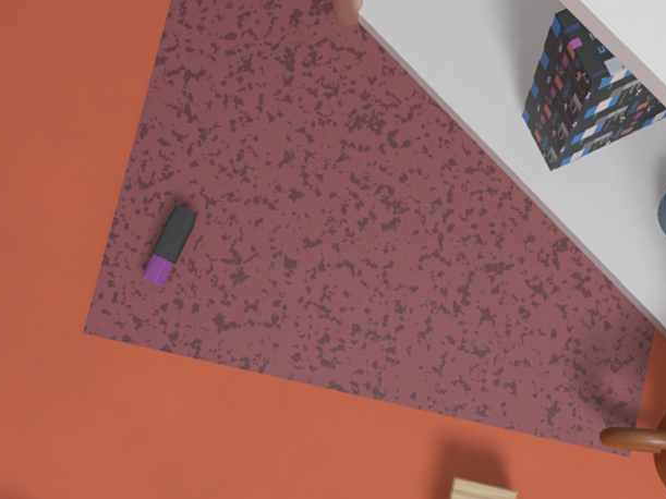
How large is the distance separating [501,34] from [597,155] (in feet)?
0.297

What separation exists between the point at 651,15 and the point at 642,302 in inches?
11.87

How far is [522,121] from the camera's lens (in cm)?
82.4

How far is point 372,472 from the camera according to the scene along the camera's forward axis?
0.812m

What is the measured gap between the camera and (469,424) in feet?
2.671

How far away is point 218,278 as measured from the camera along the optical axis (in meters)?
0.834

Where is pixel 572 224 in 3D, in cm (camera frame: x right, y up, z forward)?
(13.7, 1.4, 81.2)

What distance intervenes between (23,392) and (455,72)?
1.015 feet

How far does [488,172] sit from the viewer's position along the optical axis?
83.8 centimetres

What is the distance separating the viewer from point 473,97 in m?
0.828

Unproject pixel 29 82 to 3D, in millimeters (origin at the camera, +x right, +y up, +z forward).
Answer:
(-180, 99, 860)

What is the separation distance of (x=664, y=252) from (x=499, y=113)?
0.404 ft

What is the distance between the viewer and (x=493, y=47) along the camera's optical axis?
0.833m

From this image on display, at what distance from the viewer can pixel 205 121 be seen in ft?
2.790

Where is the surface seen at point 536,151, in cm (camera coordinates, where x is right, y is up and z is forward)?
(11.7, 5.6, 82.1)

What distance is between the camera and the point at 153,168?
847 mm
